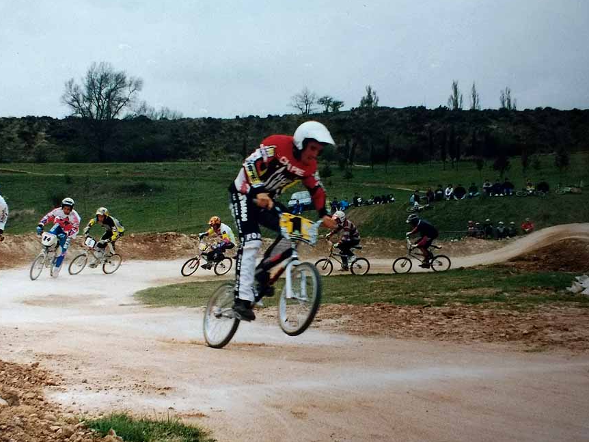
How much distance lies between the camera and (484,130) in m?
70.8

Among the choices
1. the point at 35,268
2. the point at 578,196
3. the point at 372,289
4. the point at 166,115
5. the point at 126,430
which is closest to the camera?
the point at 126,430

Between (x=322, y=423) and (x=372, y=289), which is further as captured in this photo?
(x=372, y=289)

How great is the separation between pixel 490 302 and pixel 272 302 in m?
5.96

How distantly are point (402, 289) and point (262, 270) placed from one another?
1070 centimetres

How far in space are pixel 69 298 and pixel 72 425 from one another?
14.6 m

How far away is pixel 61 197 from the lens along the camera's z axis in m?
41.6

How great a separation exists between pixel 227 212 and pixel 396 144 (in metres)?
22.9

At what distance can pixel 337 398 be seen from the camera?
6.49m

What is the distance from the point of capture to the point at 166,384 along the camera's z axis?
265 inches

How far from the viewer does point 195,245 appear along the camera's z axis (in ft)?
120

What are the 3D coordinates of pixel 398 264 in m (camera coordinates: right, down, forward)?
(4.94, 2.09, 28.14)

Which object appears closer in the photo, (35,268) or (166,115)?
(35,268)

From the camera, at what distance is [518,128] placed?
231 ft

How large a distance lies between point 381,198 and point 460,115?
1635 inches

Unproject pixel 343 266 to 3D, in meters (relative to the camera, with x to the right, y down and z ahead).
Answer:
(2.16, 2.01, 26.24)

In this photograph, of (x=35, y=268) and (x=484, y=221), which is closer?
(x=35, y=268)

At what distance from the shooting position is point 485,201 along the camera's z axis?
39854 mm

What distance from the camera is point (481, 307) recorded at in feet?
47.9

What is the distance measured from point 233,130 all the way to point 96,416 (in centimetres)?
5409

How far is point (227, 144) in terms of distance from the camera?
2171 inches

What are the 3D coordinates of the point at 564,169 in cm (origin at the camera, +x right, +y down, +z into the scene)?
(2093, -398, 4665)

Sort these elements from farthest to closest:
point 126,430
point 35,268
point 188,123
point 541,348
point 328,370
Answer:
point 188,123 → point 35,268 → point 541,348 → point 328,370 → point 126,430
